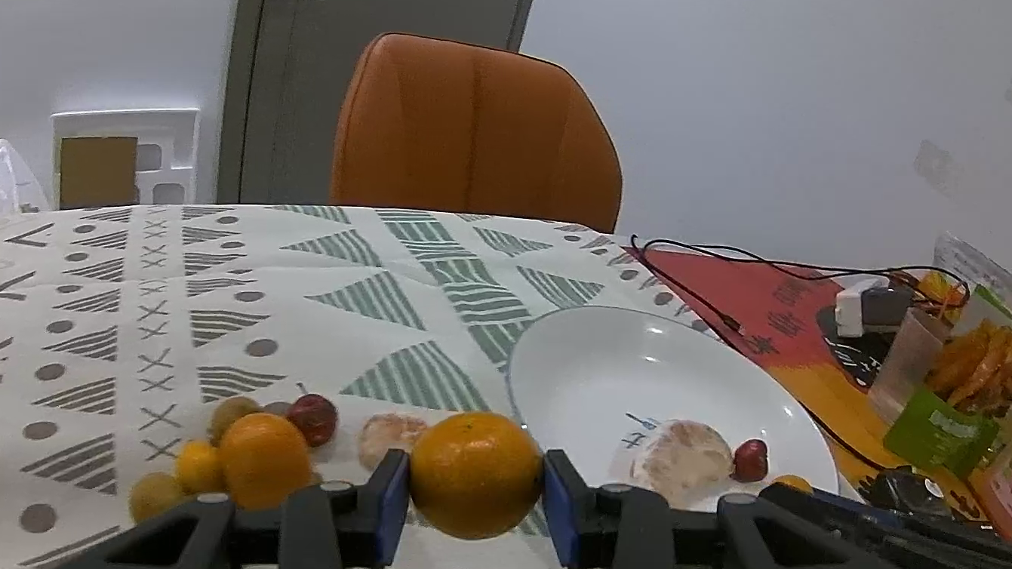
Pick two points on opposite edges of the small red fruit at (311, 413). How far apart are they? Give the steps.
True span ≈ 2.4 cm
Edge pixels: (299, 398), (331, 438)
Span in pixels = √((331 − 299)² + (438 − 398)²) = 51 px
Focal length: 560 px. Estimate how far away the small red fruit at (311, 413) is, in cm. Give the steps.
Depth = focal length × true span / span in pixels = 560 × 2.4 / 51 = 26.4 cm
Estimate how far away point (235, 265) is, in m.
0.371
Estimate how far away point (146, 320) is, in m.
0.293
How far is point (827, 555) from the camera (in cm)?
7.1
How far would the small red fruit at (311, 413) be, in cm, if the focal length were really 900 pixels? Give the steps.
Depth = focal length × true span / span in pixels = 900 × 2.4 / 51 = 42.4 cm
